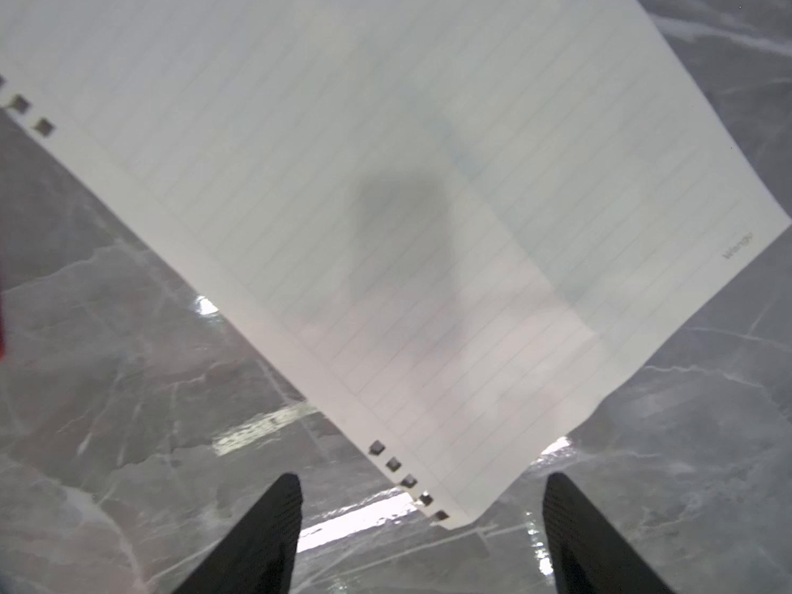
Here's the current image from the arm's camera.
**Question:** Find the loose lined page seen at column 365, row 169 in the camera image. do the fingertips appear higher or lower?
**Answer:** Lower.

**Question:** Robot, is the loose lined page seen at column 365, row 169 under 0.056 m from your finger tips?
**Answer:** No.

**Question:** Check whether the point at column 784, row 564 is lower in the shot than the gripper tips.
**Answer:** Yes.

